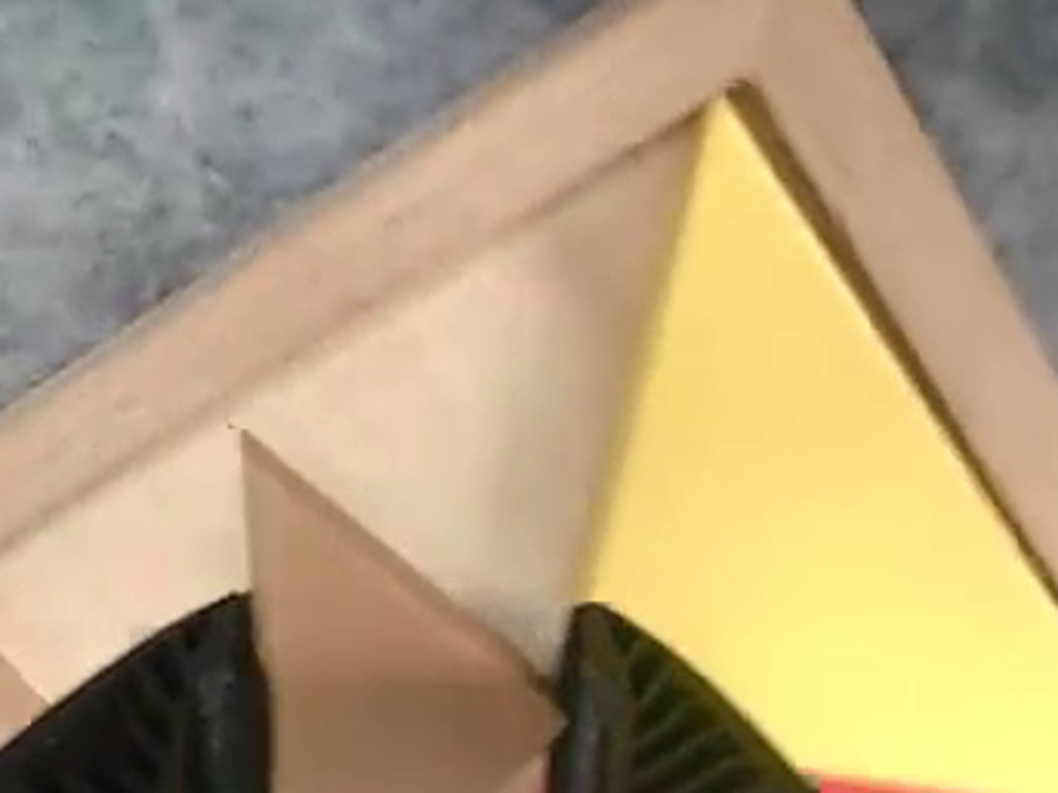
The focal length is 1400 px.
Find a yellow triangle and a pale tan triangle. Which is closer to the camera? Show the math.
Yellow triangle: pixel (797, 535), depth: about 14.7 cm
Pale tan triangle: pixel (414, 714), depth: about 12.2 cm
Comparison: 12.2 < 14.7
Answer: pale tan triangle
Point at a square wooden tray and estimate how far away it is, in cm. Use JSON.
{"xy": [427, 337], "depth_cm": 14.2}
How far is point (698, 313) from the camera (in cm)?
13.5
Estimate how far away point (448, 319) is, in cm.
14.1
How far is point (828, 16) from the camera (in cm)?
12.2
